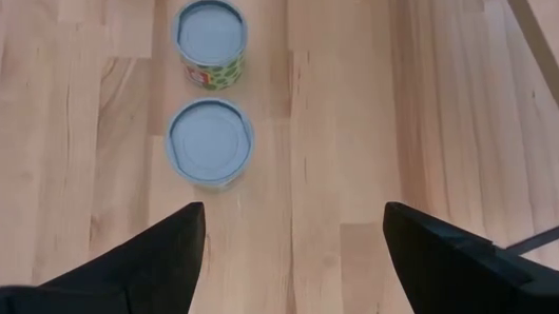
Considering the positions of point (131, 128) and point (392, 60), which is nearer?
point (131, 128)

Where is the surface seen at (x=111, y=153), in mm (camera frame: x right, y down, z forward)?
(-159, -3, 315)

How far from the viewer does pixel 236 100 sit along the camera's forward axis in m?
0.341

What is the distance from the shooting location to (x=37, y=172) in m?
0.302

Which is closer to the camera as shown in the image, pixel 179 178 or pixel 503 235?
pixel 179 178

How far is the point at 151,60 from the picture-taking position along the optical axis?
0.334 meters

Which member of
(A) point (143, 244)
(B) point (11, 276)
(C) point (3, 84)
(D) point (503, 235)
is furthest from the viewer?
(D) point (503, 235)

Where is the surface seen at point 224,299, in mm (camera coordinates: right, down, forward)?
(-51, 132, 312)

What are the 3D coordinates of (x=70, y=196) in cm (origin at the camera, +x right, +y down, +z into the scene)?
(-19.2, 3.6, 30.4)

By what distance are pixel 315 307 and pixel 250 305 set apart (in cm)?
6.2

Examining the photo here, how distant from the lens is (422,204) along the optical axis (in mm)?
355

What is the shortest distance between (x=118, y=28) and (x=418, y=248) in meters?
0.349

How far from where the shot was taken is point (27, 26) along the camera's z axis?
1.051ft

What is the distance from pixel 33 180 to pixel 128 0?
0.199m

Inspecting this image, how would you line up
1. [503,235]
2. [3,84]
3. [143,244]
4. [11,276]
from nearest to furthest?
[143,244], [11,276], [3,84], [503,235]

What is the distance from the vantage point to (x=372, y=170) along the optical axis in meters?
0.353

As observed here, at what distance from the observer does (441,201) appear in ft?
1.178

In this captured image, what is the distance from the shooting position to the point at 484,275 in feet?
0.219

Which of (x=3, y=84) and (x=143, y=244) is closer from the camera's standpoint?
(x=143, y=244)

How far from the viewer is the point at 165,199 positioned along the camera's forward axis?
316 mm

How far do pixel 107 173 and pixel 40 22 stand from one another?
165mm

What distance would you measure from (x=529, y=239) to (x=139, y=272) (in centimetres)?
42.3

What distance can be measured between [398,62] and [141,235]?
359 mm
